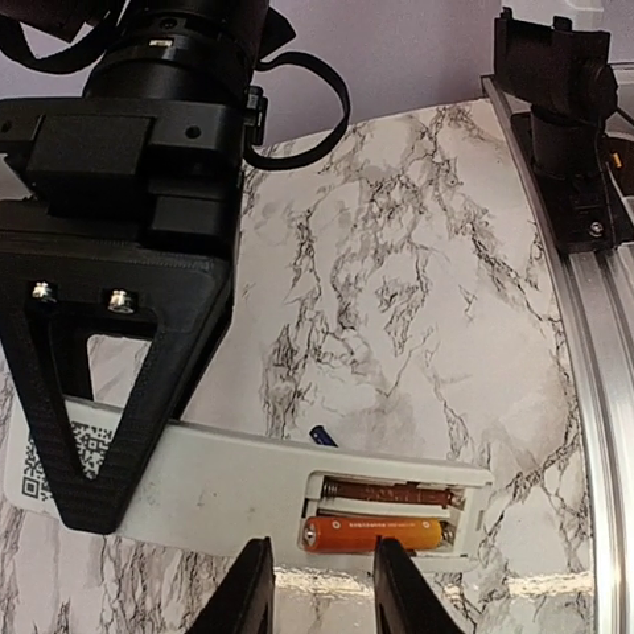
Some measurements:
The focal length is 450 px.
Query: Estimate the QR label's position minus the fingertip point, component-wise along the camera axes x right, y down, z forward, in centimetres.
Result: [-6.3, -2.2, 1.5]
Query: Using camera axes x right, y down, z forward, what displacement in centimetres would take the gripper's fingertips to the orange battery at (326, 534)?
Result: [0.1, 0.4, 2.0]
